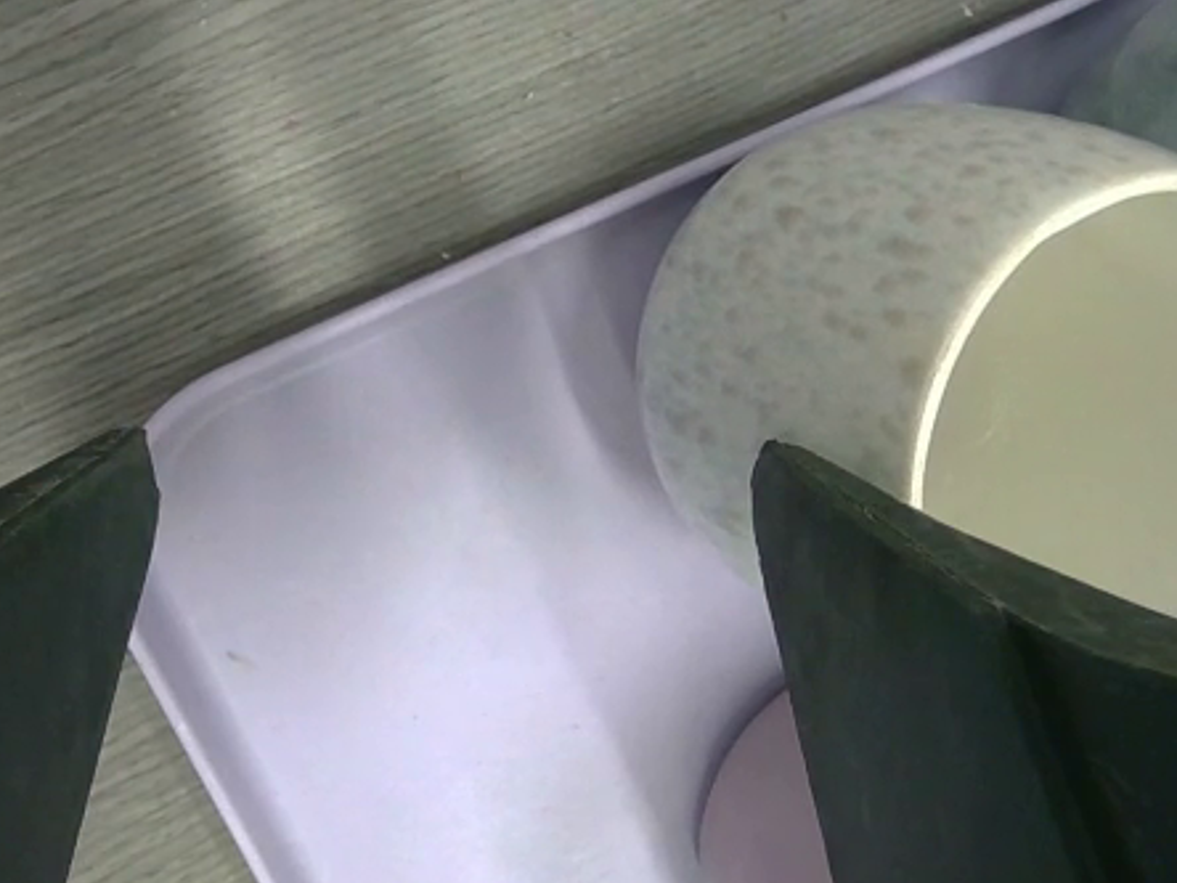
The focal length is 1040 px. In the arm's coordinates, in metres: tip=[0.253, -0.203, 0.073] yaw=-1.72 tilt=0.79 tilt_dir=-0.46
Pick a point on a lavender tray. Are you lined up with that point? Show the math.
Lavender tray: at (457, 677)
Going straight down, the gripper lands at: (367, 386)
Offset right in the picture ≈ 0.020 m
Offset up in the picture ≈ -0.065 m
Picture right, in the arm's axes = (cos(yaw), sin(yaw)) = (cos(-1.72), sin(-1.72)) = (-0.149, -0.989)
Picture up, in the arm's axes = (-sin(yaw), cos(yaw)) = (0.989, -0.149)
Move = offset right × picture right + offset up × picture up = 0.020 × (-0.149, -0.989) + (-0.065) × (0.989, -0.149) = (-0.067, -0.010) m
Goal = tip + move = (0.253, -0.203) + (-0.067, -0.010) = (0.186, -0.213) m
Distance to move = √((-0.067)² + (-0.010)²) = 0.068 m
Lined up (within 0.02 m)? 0.068 ≥ 0.02, so no
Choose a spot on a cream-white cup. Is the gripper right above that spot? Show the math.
Cream-white cup: at (1024, 319)
Going straight down, the gripper lands at: (367, 386)
Offset right in the picture ≈ 0.115 m
Offset up in the picture ≈ 0.015 m
Picture right, in the arm's axes = (cos(yaw), sin(yaw)) = (cos(-1.72), sin(-1.72)) = (-0.149, -0.989)
Picture up, in the arm's axes = (-sin(yaw), cos(yaw)) = (0.989, -0.149)
Move = offset right × picture right + offset up × picture up = 0.115 × (-0.149, -0.989) + 0.015 × (0.989, -0.149) = (-0.002, -0.116) m
Goal = tip + move = (0.253, -0.203) + (-0.002, -0.116) = (0.251, -0.319) m
Distance to move = √((-0.002)² + (-0.116)²) = 0.116 m
Lined up (within 0.02 m)? 0.116 ≥ 0.02, so no
